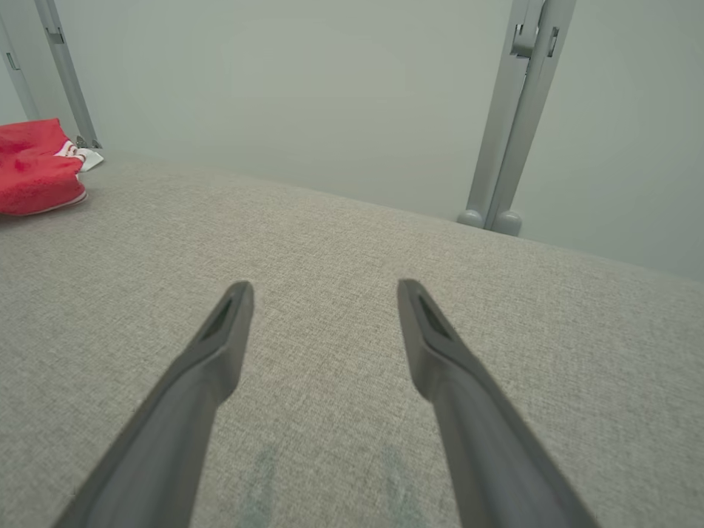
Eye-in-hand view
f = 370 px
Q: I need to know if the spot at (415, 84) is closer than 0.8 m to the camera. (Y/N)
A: Y.
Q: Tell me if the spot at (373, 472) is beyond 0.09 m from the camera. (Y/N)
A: Y.
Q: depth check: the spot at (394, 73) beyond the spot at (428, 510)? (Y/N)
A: Y.
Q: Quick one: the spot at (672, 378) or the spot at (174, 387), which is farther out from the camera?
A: The spot at (672, 378).
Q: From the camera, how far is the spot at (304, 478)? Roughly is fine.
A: Around 0.13 m.
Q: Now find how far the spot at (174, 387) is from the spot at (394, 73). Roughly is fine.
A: Around 0.57 m.
